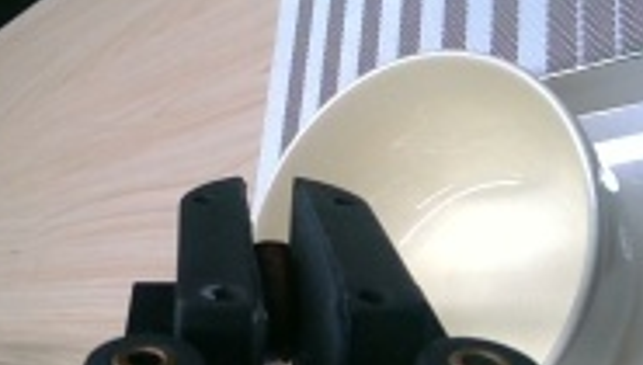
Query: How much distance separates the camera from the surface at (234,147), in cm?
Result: About 40.5 centimetres
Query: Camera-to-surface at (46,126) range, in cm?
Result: About 59.0 centimetres
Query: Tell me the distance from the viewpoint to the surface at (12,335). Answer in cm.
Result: About 51.8 centimetres
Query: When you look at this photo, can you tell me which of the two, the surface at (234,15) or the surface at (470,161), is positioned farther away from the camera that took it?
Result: The surface at (234,15)
